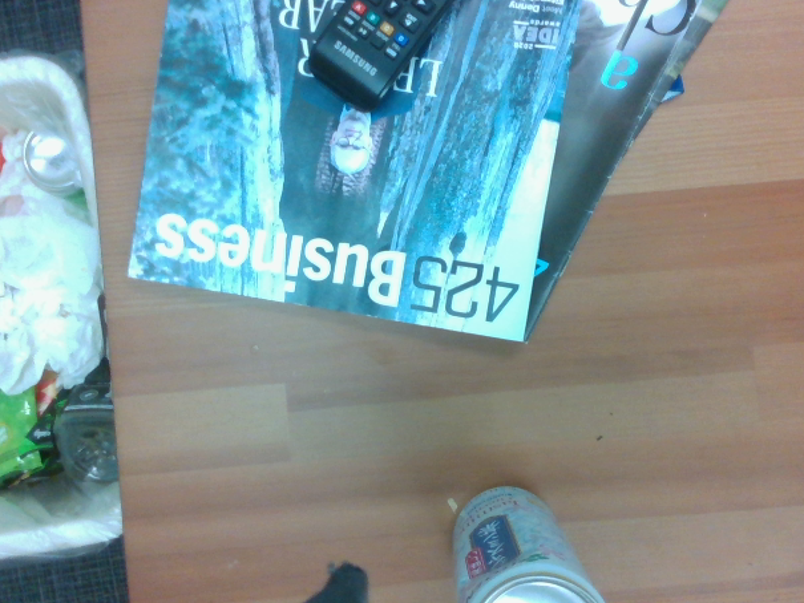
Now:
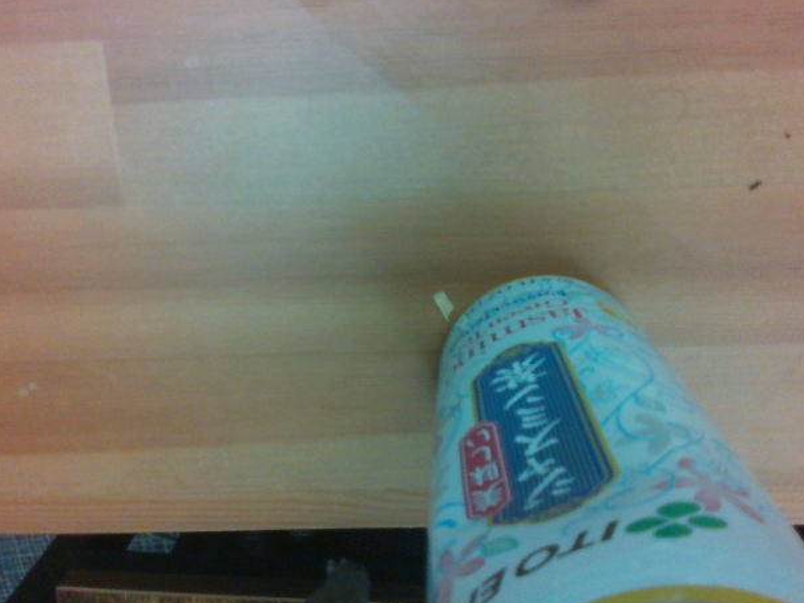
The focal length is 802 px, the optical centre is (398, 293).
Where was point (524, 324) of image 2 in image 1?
[491, 509]
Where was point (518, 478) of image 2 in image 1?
[488, 563]
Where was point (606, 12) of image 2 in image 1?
[518, 361]
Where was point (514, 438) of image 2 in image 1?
[487, 551]
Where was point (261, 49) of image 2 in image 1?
[359, 383]
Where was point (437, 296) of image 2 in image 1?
[449, 501]
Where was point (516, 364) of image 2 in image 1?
[487, 525]
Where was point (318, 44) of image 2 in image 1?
[386, 379]
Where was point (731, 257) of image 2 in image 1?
[594, 474]
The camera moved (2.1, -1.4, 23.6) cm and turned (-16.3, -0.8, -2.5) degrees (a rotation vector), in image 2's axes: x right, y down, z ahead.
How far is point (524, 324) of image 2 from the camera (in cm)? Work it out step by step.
In image 1: (491, 509)
Lens distortion: small
Without the rotation = (491, 509) rotated by (16.3, 0.8, 2.5) degrees = (495, 280)
Disparity in y = 280 - 324 = -44 px
Pixels from centre = 280 - 293 = -13 px
Depth = (focal length · move down - pixels from centre · move ahead) / disparity = (802 · (-1.4) - (-13) · 23.6) / (-44) = (-1122.8 - (-306.8)) / (-44) = -816 / (-44) = 18.5 cm
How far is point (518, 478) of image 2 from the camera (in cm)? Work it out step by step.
In image 1: (488, 563)
Lens distortion: small
Without the rotation = (488, 563) rotated by (16.3, 0.8, 2.5) degrees = (488, 329)
Disparity in y = 329 - 478 = -149 px
Pixels from centre = 329 - 293 = 36 px
Depth = (focal length · move down - pixels from centre · move ahead) / disparity = (802 · (-1.4) - 36 · 23.6) / (-149) = (-1122.8 - 849.6) / (-149) = -1972.4 / (-149) = 13.2 cm
